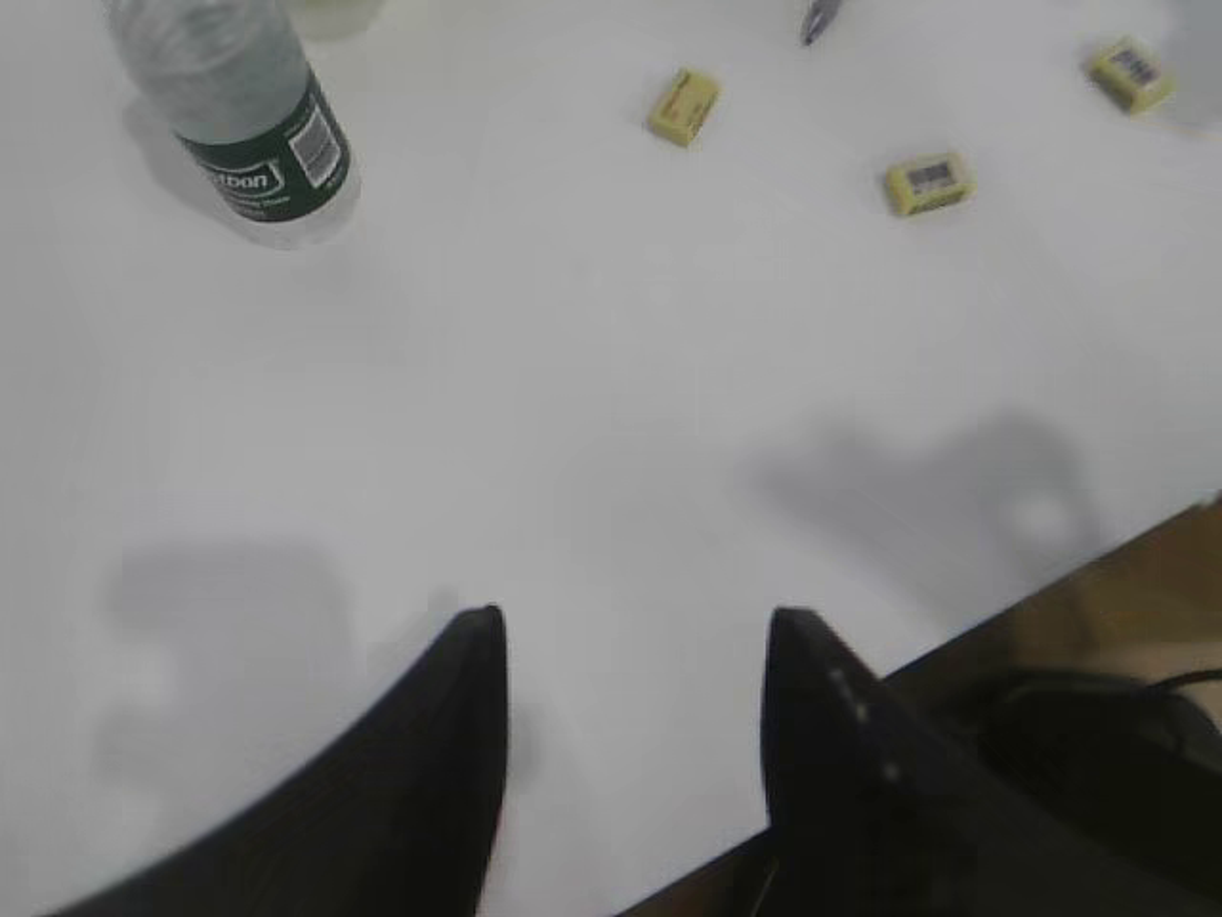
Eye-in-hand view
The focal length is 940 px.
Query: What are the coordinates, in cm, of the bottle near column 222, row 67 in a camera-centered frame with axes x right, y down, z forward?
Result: [-13.4, -12.3, 32.7]
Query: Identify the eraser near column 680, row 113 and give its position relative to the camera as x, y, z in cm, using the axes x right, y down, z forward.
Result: [3.1, -14.0, 42.5]
